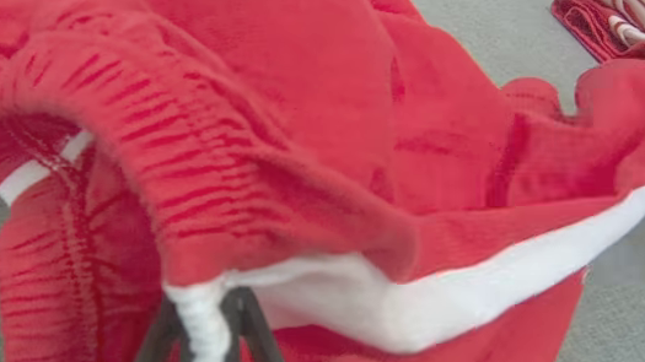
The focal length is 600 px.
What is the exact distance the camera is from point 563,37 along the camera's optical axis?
430 millimetres

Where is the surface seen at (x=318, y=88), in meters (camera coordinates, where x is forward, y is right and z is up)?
(0.151, -0.002, 0.022)

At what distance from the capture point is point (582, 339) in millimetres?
227

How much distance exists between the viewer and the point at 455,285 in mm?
173

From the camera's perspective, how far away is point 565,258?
20.9cm

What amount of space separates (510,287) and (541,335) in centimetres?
3.0

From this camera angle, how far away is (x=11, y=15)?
13.4 centimetres

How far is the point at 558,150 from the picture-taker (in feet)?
0.816

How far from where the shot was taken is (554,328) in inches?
8.40

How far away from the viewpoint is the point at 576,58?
1.356 feet

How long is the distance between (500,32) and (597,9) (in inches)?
3.49

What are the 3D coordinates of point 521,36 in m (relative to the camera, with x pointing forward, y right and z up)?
(0.399, 0.115, 0.086)

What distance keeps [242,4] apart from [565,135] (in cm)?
15.3

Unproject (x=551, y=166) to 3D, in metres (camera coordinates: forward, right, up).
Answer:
(0.245, 0.082, 0.005)

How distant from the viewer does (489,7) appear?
410 mm
